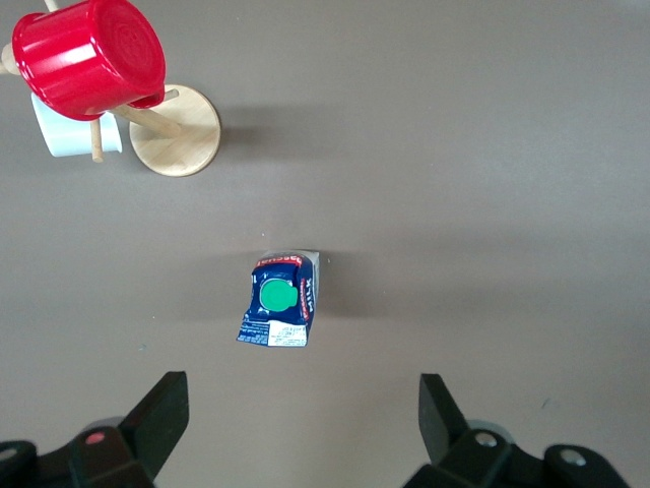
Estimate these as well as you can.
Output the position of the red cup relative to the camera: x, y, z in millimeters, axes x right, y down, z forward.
[-156, -125, 254]
